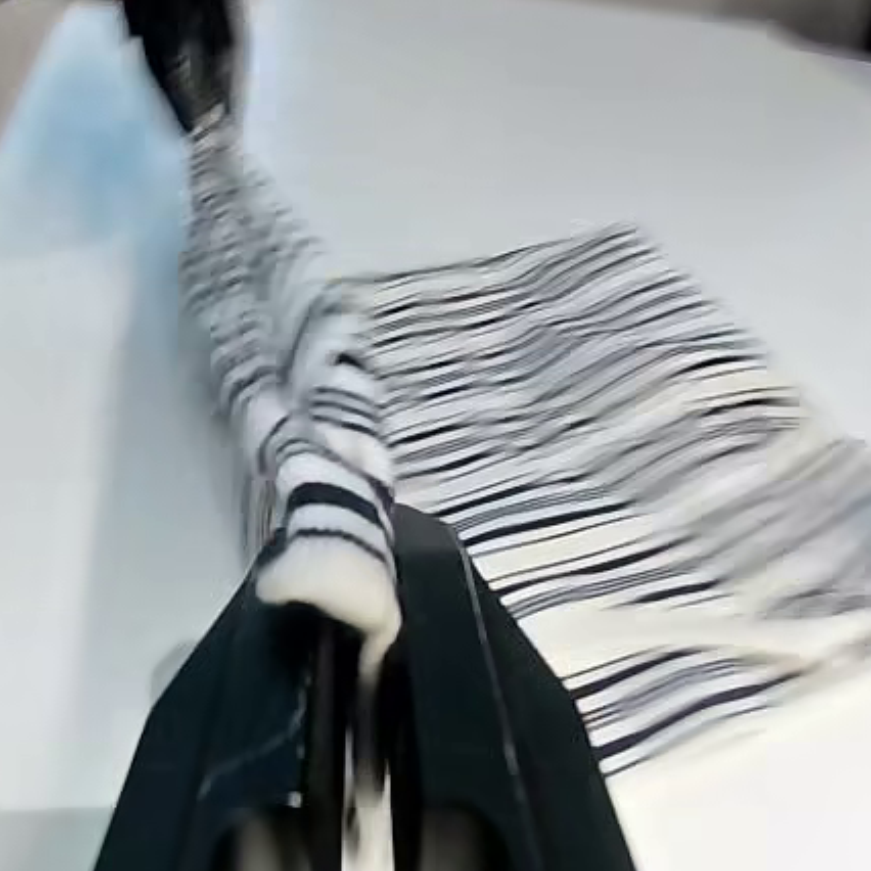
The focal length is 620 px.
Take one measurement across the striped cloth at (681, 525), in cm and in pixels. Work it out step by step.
Real size ≈ 24.4 cm
Edge pixels: (480, 260), (805, 688)
Size in the image = sqrt((805 - 480)^2 + (688 - 260)^2) = 537 px
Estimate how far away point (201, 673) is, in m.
0.06
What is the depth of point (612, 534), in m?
0.23
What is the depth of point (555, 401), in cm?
26.9
